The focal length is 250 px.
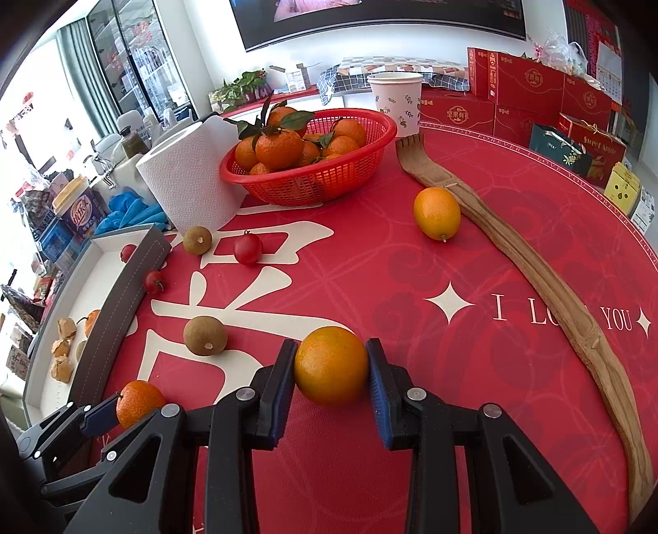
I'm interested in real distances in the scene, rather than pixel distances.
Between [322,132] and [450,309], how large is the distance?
0.251m

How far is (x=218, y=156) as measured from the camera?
0.206 metres

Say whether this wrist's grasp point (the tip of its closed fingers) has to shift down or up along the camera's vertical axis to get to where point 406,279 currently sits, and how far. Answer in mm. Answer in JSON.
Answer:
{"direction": "up", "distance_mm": 37}

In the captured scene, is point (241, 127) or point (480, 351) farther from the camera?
point (241, 127)

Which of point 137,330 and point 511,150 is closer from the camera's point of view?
point 137,330

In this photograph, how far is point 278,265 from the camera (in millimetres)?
181

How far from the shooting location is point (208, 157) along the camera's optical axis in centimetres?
18.9

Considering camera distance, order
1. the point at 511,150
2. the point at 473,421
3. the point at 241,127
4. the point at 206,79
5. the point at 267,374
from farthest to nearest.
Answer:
the point at 206,79 → the point at 511,150 → the point at 241,127 → the point at 267,374 → the point at 473,421

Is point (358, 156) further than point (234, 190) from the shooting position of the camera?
No

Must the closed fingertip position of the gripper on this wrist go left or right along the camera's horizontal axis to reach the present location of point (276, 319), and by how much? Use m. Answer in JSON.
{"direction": "left", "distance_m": 0.035}

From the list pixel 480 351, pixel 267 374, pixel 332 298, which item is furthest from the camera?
pixel 332 298

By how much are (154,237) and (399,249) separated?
8.75 inches

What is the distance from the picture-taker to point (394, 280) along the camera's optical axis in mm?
153

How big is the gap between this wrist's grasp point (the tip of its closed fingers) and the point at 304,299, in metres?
0.043

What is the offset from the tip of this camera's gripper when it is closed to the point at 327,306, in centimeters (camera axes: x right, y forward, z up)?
(-0.4, 2.2, 2.1)

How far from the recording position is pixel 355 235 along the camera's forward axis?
184mm

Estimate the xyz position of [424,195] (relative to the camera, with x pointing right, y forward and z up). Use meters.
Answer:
(0.062, 0.154, 0.057)

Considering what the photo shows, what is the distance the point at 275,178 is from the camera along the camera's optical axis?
163 millimetres

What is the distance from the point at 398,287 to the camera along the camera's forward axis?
0.149 m

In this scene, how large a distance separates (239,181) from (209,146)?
0.214 feet

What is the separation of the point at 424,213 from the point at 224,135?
0.213 metres

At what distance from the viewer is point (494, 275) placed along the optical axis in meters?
0.139

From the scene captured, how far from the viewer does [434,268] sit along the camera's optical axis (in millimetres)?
153

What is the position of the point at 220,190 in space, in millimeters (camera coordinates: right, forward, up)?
(-105, 213, 86)

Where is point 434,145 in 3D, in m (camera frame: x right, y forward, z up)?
(0.124, 0.256, 0.164)

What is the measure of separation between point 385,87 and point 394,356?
0.950ft

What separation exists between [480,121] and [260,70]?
1.480 meters
